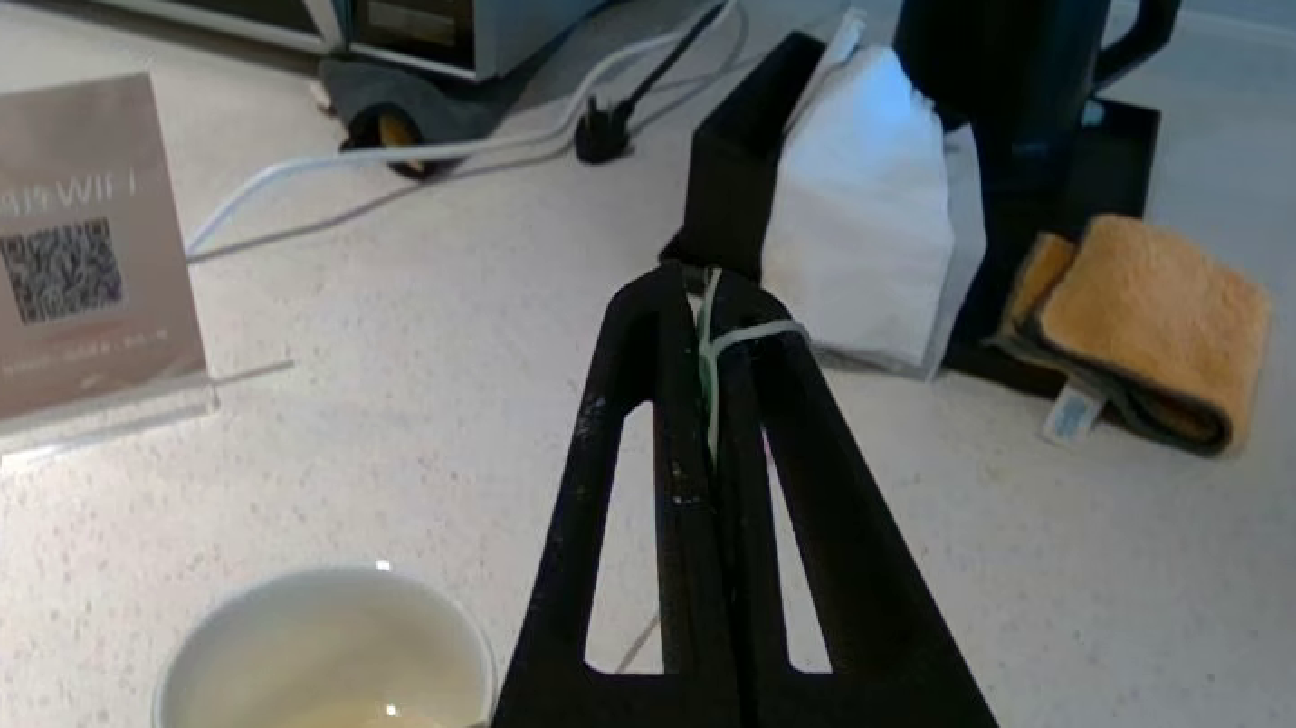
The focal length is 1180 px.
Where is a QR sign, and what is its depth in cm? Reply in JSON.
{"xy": [64, 276], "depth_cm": 49.5}
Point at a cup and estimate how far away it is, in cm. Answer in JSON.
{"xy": [339, 660], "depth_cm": 35.7}
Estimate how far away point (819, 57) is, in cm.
68.5
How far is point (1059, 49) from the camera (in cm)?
69.0
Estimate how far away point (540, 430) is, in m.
0.544
